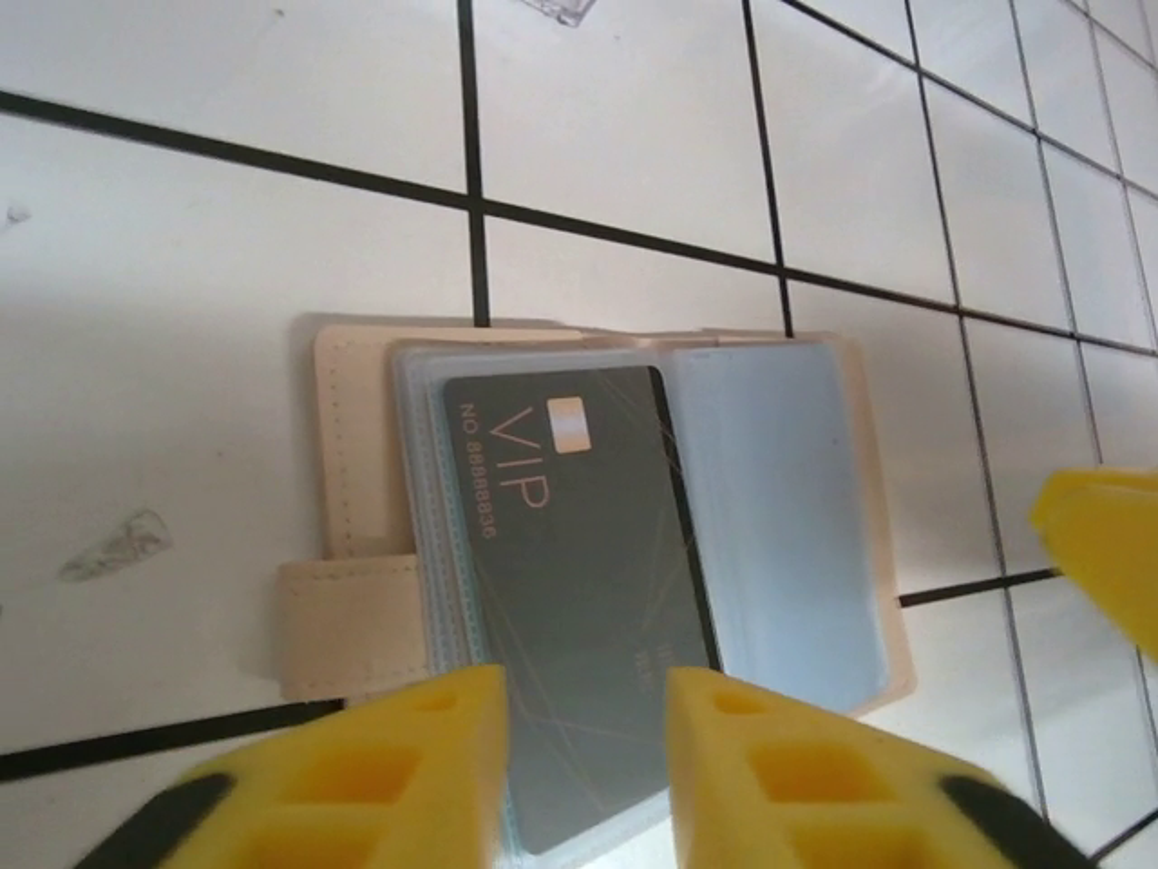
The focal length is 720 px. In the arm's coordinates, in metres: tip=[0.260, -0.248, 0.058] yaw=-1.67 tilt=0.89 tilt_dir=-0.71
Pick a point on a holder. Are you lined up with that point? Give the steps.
Holder: at (344, 435)
Going straight down, the gripper lands at: (431, 671)
Error right in the picture ≈ -0.020 m
Error up in the picture ≈ 0.042 m
Picture right, in the arm's axes = (cos(yaw), sin(yaw)) = (cos(-1.67), sin(-1.67)) = (-0.099, -0.995)
Picture up, in the arm's axes = (-sin(yaw), cos(yaw)) = (0.995, -0.099)
Move = error right * picture right + error up * picture up = -0.020 * (-0.099, -0.995) + 0.042 * (0.995, -0.099) = (0.044, 0.016) m
Goal = tip + move = (0.260, -0.248) + (0.044, 0.016) = (0.304, -0.232) m
Distance to move = sqrt(0.044^2 + 0.016^2) = 0.047 m
Lined up (within 0.02 m)? 0.047 >= 0.02, so no
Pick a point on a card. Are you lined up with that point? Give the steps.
Card: at (572, 544)
Going straight down, the gripper lands at: (431, 671)
Error right in the picture ≈ 0.025 m
Error up in the picture ≈ 0.025 m
Picture right, in the arm's axes = (cos(yaw), sin(yaw)) = (cos(-1.67), sin(-1.67)) = (-0.099, -0.995)
Picture up, in the arm's axes = (-sin(yaw), cos(yaw)) = (0.995, -0.099)
Move = error right * picture right + error up * picture up = 0.025 * (-0.099, -0.995) + 0.025 * (0.995, -0.099) = (0.022, -0.027) m
Goal = tip + move = (0.260, -0.248) + (0.022, -0.027) = (0.282, -0.275) m
Distance to move = sqrt(0.022^2 + (-0.027)^2) = 0.035 m
Lined up (within 0.02 m)? 0.035 >= 0.02, so no
